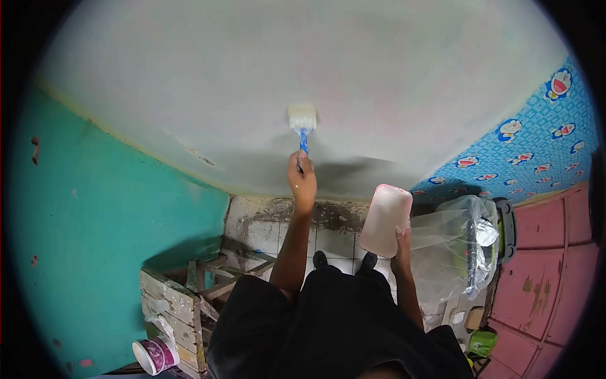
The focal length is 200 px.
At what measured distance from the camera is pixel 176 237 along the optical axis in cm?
105.4

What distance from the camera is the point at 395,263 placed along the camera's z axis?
45.4 centimetres

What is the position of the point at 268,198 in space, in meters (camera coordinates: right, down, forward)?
(-0.335, 0.016, 1.631)

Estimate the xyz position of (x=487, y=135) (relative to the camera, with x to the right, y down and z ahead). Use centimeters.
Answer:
(51.1, -17.2, 35.0)

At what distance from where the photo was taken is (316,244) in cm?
150.9

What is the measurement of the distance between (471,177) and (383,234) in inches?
23.57

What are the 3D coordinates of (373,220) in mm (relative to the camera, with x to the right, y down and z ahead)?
(181, 65, 515)

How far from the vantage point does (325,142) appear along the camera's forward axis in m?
0.588

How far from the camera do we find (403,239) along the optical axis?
44.2 cm

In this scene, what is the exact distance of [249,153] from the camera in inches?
28.16

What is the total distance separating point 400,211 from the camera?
0.537m

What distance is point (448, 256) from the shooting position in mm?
608

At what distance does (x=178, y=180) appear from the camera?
1.011m

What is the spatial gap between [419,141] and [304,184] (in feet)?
1.230
